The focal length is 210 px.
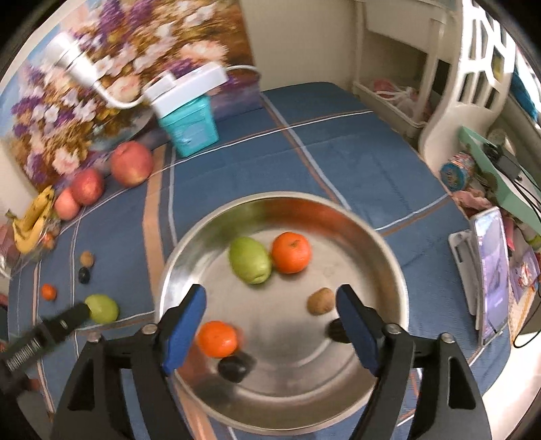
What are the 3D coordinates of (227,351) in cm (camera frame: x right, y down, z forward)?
(-3.7, 10.4, 15.8)

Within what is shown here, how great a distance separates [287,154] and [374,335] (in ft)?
0.876

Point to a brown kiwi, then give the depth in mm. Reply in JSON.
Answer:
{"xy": [320, 302], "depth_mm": 180}

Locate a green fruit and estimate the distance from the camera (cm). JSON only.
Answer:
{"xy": [249, 260], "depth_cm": 18.4}

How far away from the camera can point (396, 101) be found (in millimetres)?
323

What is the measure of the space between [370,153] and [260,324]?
0.277 metres

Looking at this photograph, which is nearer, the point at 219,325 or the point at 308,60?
the point at 219,325

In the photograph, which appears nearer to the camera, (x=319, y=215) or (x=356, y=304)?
(x=356, y=304)

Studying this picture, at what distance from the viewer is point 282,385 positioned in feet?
0.512

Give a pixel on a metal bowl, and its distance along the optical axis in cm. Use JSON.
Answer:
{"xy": [210, 237], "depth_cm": 21.4}

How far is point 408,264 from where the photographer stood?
193mm

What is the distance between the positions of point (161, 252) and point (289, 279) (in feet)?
0.518

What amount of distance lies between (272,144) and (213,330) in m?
0.265

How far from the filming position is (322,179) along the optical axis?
0.843ft

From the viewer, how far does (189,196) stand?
26.3cm

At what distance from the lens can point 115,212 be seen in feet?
0.909

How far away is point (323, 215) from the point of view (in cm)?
20.8

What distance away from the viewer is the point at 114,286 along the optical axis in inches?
8.65

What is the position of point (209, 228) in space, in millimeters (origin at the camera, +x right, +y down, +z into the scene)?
(-63, -3, 211)

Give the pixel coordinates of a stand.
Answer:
[490,271]

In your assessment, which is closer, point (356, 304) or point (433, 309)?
point (356, 304)

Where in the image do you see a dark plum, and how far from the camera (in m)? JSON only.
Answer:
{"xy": [232, 369], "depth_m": 0.151}
